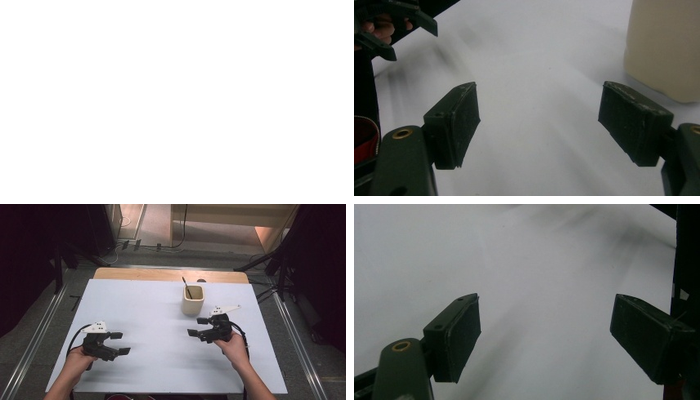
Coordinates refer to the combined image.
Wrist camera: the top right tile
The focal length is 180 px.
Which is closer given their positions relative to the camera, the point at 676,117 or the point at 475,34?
the point at 676,117

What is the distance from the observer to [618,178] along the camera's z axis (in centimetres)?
14.9

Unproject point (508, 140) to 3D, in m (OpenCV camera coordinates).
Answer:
(-0.021, 0.048, 0.203)

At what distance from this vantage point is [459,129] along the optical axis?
0.079 metres

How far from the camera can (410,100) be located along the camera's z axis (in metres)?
0.305

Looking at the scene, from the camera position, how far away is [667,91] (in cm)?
16.2

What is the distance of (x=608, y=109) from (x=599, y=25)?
20.7 centimetres

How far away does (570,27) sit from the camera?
0.277 metres

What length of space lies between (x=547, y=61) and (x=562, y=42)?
4.1cm

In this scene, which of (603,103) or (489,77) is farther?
(489,77)

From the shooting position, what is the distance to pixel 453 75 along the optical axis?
12.04 inches

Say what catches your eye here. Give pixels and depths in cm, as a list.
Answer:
- cream cup [666, 45]: 13.2 cm

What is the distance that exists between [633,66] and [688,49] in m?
0.055

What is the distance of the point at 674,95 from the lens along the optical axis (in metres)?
0.160

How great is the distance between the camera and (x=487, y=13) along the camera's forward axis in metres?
0.385

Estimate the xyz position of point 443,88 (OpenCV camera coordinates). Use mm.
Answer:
(-138, -17, 294)

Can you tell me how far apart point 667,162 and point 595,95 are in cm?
13.4

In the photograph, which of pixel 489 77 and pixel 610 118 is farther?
pixel 489 77
